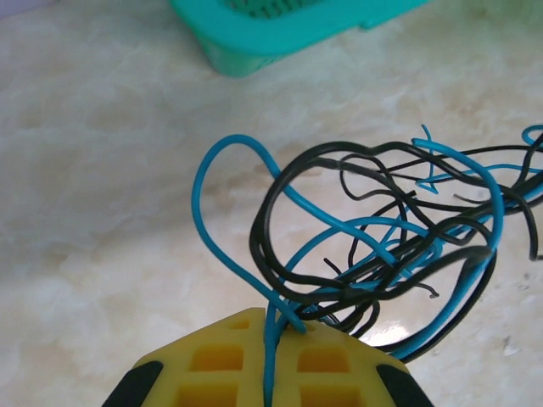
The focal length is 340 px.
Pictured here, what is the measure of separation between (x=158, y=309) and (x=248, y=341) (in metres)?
0.14

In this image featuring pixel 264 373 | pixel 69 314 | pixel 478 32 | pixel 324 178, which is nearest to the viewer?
pixel 264 373

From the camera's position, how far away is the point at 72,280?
18.9 centimetres

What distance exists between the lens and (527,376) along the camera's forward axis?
0.811ft

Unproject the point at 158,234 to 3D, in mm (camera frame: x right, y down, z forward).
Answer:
(-65, 17, 201)

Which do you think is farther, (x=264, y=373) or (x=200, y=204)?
(x=200, y=204)

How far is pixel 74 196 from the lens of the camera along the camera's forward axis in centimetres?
19.3

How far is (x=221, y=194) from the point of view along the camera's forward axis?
0.696 feet

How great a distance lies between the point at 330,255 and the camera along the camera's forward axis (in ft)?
0.73

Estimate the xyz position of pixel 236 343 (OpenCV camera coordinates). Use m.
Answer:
(-0.006, 0.030, 0.073)

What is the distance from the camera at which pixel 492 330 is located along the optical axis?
0.24 metres

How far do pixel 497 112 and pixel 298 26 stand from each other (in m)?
0.23

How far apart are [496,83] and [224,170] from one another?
0.24 meters

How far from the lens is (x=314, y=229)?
0.22m

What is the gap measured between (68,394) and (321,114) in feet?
0.76

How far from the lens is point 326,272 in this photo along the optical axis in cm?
22.2

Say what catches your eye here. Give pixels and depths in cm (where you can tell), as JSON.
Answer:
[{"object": "pale marbled table", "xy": [103, 186], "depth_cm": 19.7}, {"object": "cables", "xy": [382, 246]}]

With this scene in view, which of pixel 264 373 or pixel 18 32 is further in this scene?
pixel 18 32
